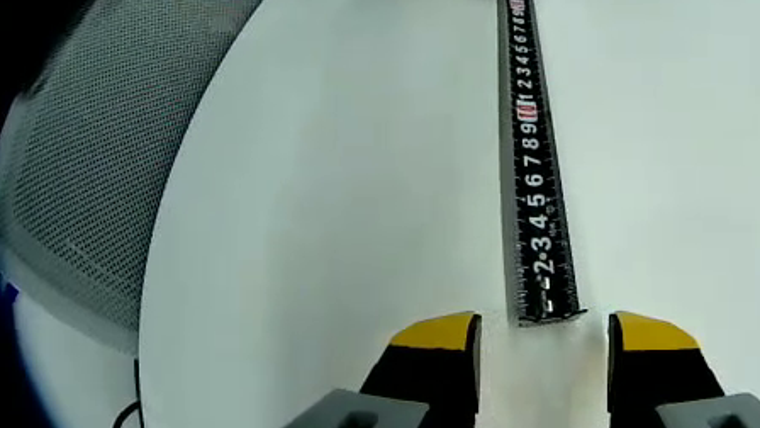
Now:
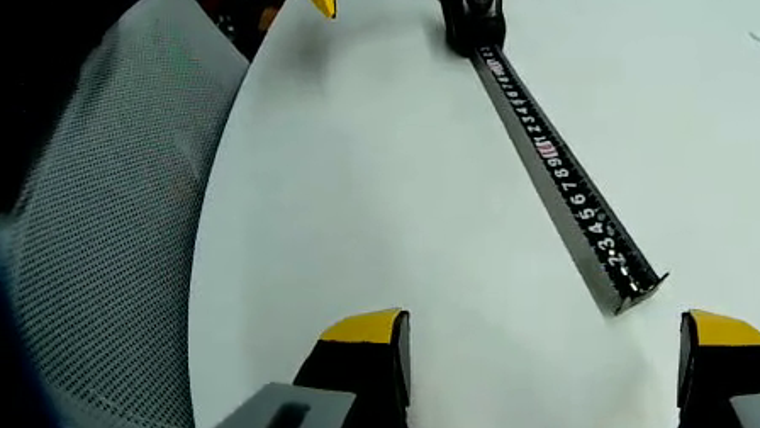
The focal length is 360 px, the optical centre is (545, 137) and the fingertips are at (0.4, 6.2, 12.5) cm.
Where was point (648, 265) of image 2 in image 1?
[574, 289]
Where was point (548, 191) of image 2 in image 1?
[507, 161]
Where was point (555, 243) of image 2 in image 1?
[492, 222]
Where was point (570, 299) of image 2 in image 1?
[484, 293]
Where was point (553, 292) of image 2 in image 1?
[467, 276]
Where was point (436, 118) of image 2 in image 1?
[438, 48]
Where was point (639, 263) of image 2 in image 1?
[566, 282]
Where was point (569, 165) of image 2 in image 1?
[543, 136]
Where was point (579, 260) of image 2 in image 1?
[508, 251]
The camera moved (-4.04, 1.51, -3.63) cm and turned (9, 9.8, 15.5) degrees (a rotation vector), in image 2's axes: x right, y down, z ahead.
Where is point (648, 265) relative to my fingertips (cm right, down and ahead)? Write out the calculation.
Same point in image 1: (574, 289)
Lens distortion: small
Without the rotation = (574, 289) rotated by (-9, -9.8, -15.5) degrees = (563, 352)
Parallax in y = 352 - 265 = 87 px
Pixels from centre = 352 - 137 = 215 px
Depth = (focal length · move down - pixels from centre · move ahead) / parallax = (360 · 1.51 - 215 · (-3.63)) / 87 = (543.6 - (-780.45)) / 87 = 1324.05 / 87 = 15.2 cm
Right of the camera ≈ 4.7 cm
Down from the camera ≈ 5.8 cm
Offset = (right, down, depth) - fingertips = (4.7, 5.8, 15.2) - (0.4, 6.2, 12.5) = (4.3, -0.4, 2.7) cm
Between the fingers? no
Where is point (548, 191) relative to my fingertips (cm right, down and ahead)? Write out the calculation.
Same point in image 1: (507, 161)
Lens distortion: small
Without the rotation = (507, 161) rotated by (-9, -9.8, -15.5) degrees = (458, 239)
Parallax in x = 458 - 548 = -90 px
Pixels from centre = 458 - 545 = -87 px
Depth = (focal length · move right - pixels from centre · move ahead) / parallax = (360 · (-4.04) - (-87) · (-3.63)) / (-90) = (-1454.4 - 315.81) / (-90) = -1770.21 / (-90) = 19.7 cm
Right of the camera = (x - centre x) · depth / focal length = (548 - 545) · 19.7 / 360 = 0.2 cm
Down from the camera = (y - centre y) · depth / focal length = (191 - 137) · 19.7 / 360 = 3.0 cm
Offset = (right, down, depth) - fingertips = (0.2, 3.0, 19.7) - (0.4, 6.2, 12.5) = (-0.2, -3.2, 7.2) cm
Between the fingers? no
